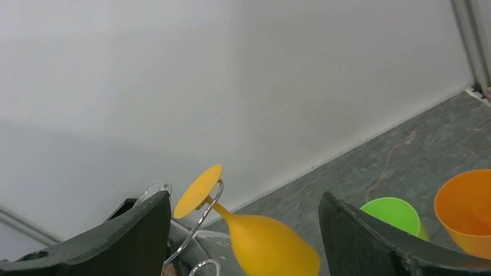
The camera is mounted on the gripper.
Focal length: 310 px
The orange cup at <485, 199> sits 0.345 m from the gripper's fingertips.
